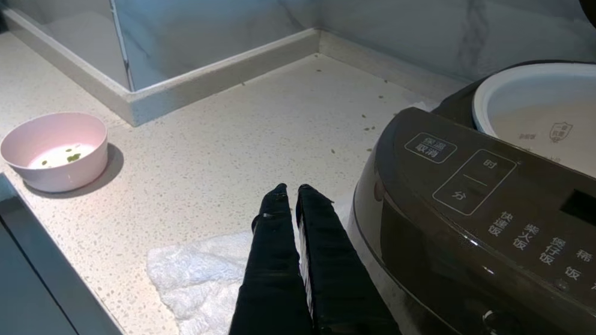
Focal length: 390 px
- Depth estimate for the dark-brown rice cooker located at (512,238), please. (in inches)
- Maybe 6.0 in.
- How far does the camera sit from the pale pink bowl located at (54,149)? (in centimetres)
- The pale pink bowl located at (54,149) sits about 49.7 cm away.
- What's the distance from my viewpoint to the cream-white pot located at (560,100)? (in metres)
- Depth: 0.342 m.
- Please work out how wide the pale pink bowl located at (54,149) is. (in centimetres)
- I'd say 11.5 cm.
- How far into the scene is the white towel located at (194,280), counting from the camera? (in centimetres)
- 35.1 cm from the camera.
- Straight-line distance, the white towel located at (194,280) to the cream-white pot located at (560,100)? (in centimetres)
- Best guess: 36.7 cm.
